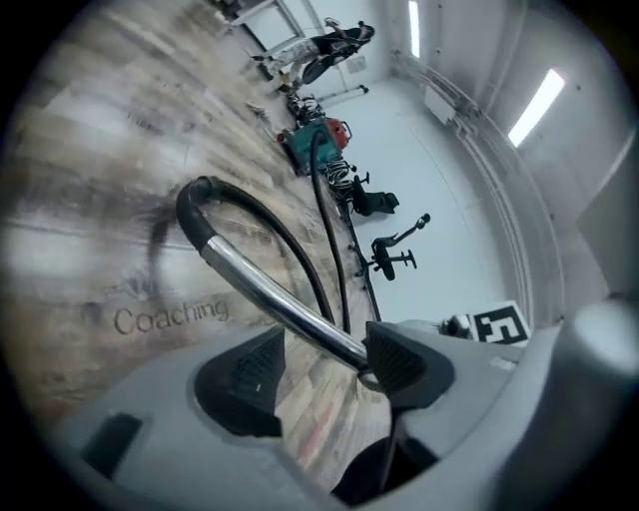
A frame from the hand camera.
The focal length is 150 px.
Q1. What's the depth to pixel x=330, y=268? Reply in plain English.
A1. Relative to the camera, pixel x=330, y=268 sits at a depth of 97.3 cm.

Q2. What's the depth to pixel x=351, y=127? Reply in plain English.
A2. Relative to the camera, pixel x=351, y=127 sits at a depth of 291.0 cm.

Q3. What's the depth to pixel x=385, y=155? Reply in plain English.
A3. Relative to the camera, pixel x=385, y=155 sits at a depth of 266.0 cm.

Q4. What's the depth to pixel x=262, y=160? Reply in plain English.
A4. Relative to the camera, pixel x=262, y=160 sits at a depth of 59.0 cm.

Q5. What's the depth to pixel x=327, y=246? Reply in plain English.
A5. Relative to the camera, pixel x=327, y=246 sits at a depth of 109.7 cm.

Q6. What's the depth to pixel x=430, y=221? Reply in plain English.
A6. Relative to the camera, pixel x=430, y=221 sits at a depth of 235.6 cm.

